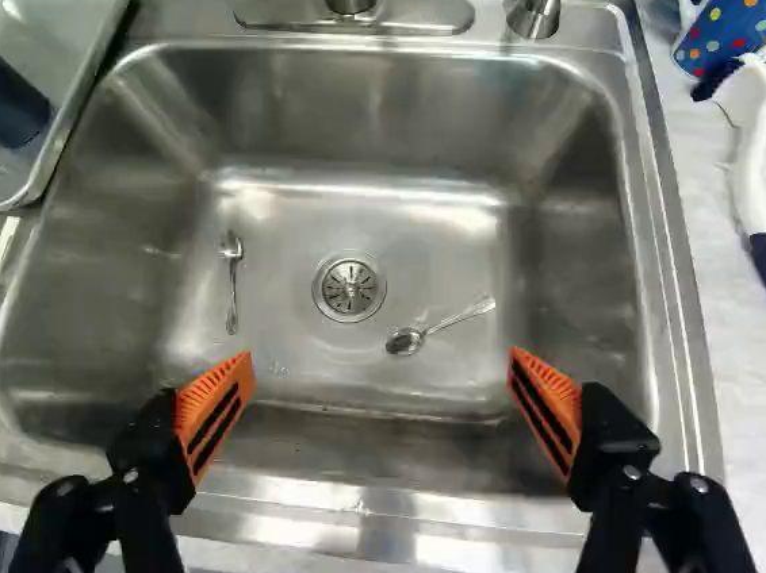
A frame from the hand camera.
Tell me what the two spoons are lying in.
the metal sink
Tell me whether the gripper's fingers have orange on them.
Yes, the gripper's fingers are partly orange.
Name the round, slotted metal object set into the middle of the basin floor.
a sink drain
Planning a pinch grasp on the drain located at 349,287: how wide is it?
I'd say 4.2 inches.
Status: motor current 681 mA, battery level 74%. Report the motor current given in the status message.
681 mA
